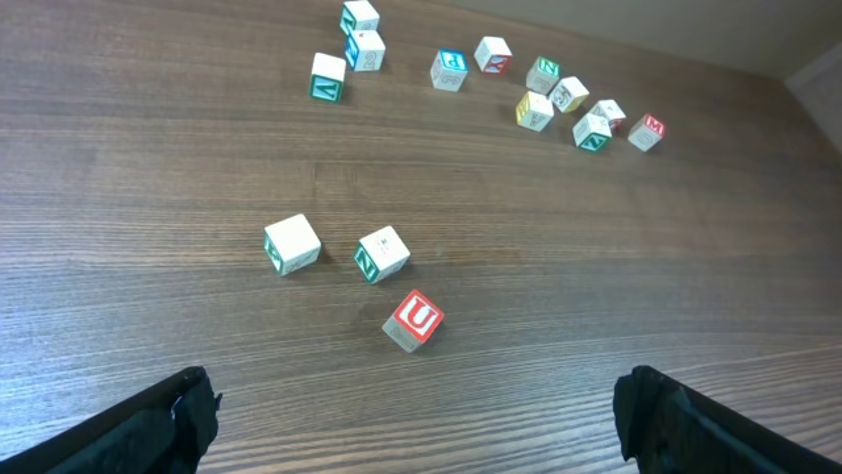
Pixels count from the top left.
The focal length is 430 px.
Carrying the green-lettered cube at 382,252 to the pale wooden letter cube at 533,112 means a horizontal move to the right in the frame.
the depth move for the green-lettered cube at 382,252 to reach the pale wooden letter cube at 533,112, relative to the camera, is farther
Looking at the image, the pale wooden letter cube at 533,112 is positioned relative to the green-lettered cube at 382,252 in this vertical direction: up.
